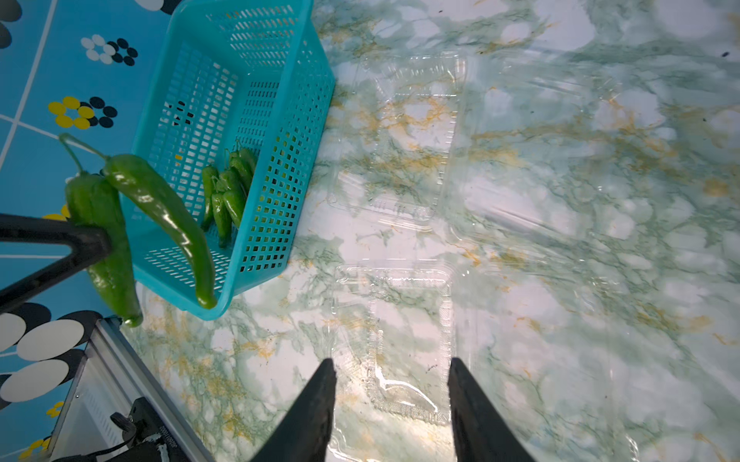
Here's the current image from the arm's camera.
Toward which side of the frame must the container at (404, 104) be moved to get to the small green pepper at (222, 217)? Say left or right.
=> left
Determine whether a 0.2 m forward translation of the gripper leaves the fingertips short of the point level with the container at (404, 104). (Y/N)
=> Y
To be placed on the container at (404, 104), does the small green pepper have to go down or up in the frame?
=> up
